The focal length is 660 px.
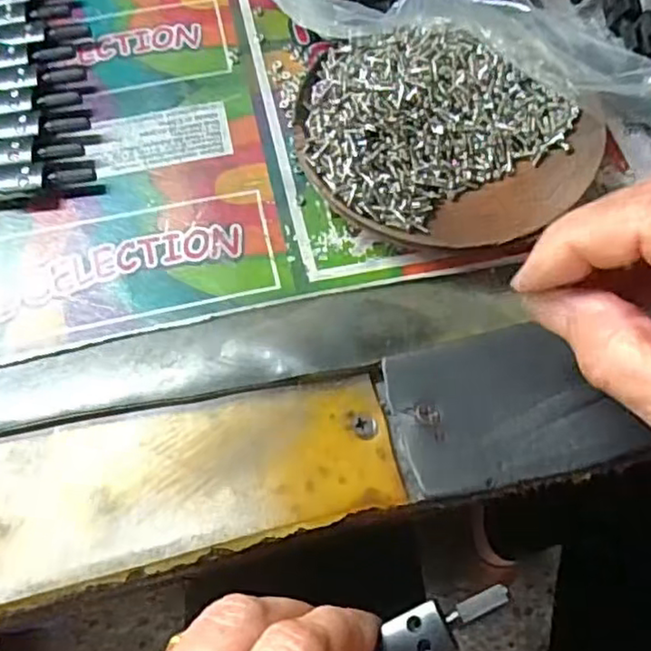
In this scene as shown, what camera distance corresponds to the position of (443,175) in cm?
24.9

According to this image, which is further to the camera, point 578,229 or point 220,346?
point 220,346

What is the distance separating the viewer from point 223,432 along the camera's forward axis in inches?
8.51

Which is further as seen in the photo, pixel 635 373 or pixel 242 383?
pixel 242 383

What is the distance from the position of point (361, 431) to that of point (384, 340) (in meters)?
0.034

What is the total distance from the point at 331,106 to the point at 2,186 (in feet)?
0.427

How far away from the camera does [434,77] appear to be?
0.251 metres

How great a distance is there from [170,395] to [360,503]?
72 millimetres

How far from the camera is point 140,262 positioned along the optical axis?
0.808ft

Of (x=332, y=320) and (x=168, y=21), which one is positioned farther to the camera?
(x=168, y=21)

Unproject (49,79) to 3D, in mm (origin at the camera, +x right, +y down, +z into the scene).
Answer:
(-117, -104, 279)

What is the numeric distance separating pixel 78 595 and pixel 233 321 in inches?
3.89

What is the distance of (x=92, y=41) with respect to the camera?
0.971ft

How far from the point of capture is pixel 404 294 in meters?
0.238

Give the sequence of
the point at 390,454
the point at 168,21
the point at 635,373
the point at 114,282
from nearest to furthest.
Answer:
1. the point at 635,373
2. the point at 390,454
3. the point at 114,282
4. the point at 168,21

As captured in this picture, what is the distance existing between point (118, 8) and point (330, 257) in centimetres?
16.7

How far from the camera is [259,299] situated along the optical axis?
236 millimetres

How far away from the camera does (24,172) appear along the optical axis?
0.254m

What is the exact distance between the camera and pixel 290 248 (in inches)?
9.77

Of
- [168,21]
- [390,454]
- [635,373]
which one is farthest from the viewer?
[168,21]

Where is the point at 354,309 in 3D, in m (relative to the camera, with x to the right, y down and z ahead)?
(0.010, -0.006, 0.234)

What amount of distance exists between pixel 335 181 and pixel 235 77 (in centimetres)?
8.6

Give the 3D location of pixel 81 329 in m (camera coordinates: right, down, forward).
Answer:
(-0.086, 0.001, 0.232)
